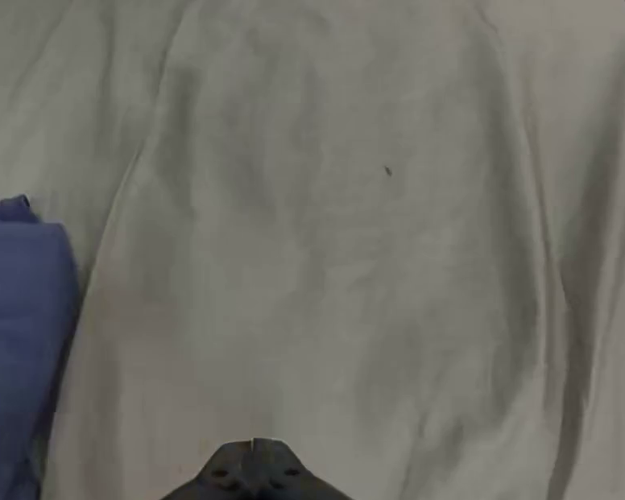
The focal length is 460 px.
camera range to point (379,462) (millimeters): 160
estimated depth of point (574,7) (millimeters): 324
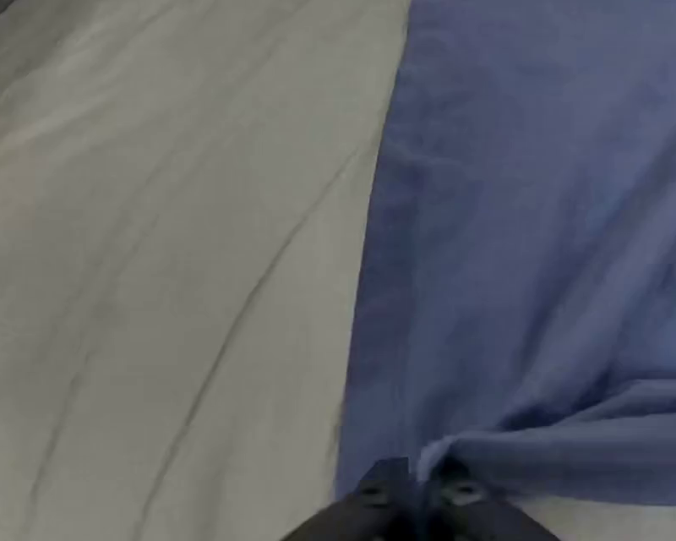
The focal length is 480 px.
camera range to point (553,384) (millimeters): 156
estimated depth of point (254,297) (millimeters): 189
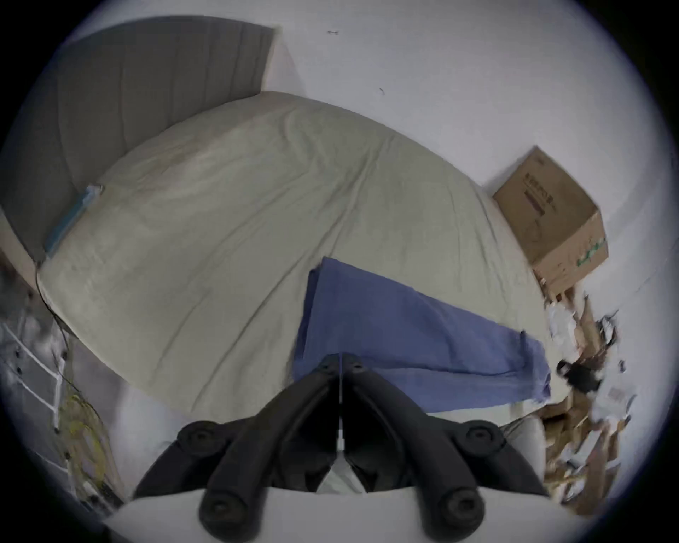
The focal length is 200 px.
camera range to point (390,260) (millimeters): 297
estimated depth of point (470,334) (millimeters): 277
